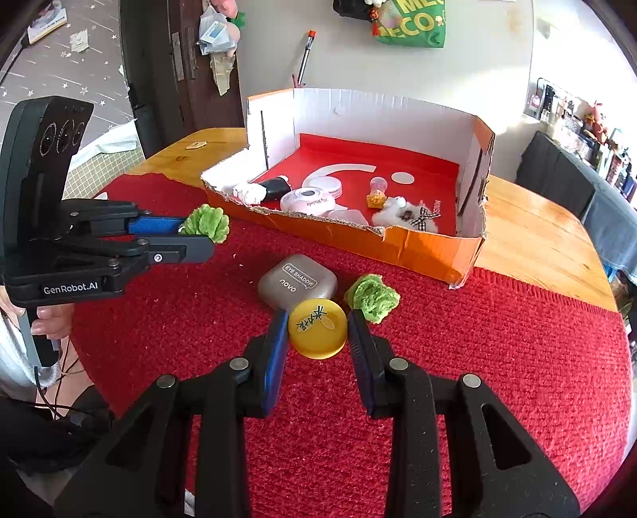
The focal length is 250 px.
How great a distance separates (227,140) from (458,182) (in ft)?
1.32

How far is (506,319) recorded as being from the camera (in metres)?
0.14

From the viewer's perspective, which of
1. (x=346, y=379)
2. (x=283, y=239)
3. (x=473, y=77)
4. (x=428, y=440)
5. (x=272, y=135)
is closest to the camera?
(x=428, y=440)

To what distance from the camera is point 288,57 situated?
95.3 cm

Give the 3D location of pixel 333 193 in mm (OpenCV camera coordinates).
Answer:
(17, -71, 254)

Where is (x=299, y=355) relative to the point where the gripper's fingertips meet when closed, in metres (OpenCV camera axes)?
(-0.012, 0.021, 0.011)

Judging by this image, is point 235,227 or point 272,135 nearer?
point 235,227

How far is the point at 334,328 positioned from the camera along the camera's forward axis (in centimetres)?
11.0

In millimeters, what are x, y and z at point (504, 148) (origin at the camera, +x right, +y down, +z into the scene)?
(888, -531, 820)

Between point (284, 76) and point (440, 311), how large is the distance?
4.514 ft

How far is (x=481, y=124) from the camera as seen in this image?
7.06 inches

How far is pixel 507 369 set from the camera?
4.67 inches

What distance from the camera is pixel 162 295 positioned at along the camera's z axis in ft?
0.56

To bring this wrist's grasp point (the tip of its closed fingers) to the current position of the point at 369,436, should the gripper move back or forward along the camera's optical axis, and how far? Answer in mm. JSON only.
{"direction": "back", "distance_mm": 24}

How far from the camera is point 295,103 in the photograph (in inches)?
12.13

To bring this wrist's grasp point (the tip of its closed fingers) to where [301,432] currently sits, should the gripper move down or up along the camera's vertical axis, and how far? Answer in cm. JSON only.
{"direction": "down", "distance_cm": 5.6}

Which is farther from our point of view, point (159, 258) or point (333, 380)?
point (333, 380)

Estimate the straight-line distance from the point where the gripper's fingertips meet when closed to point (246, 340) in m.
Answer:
0.05

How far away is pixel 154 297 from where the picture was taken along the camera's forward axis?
0.556 ft

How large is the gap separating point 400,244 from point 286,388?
0.12m

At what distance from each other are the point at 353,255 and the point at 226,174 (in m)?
0.17

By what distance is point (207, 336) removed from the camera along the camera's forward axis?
0.487ft

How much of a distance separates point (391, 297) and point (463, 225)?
12.5cm

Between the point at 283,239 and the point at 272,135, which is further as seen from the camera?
the point at 272,135

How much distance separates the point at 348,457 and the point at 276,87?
1469mm

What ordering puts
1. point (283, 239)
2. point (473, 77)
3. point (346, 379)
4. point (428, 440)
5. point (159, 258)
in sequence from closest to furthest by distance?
1. point (428, 440)
2. point (159, 258)
3. point (346, 379)
4. point (283, 239)
5. point (473, 77)

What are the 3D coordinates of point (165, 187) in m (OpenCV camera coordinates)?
(-0.231, -0.111, 0.310)
